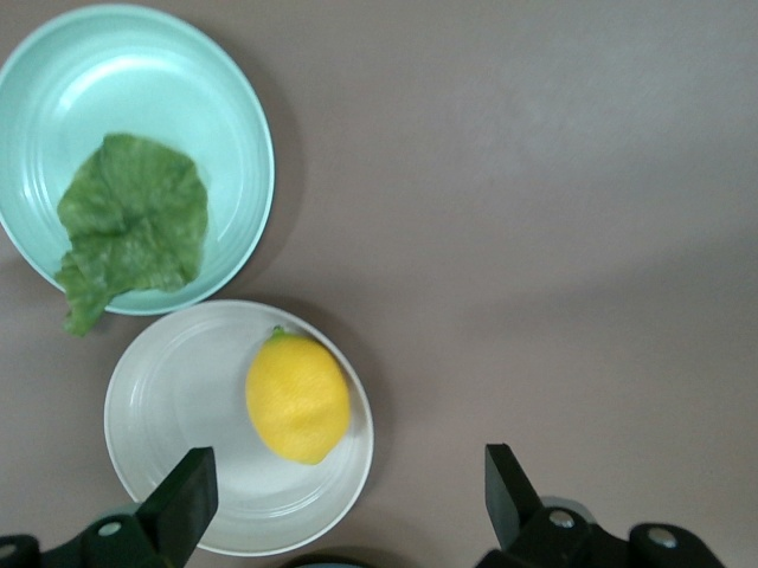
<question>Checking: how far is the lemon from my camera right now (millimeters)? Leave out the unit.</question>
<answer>282</answer>
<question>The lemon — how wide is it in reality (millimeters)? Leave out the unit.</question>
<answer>68</answer>
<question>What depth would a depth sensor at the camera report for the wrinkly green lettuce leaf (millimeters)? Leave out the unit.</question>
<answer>316</answer>
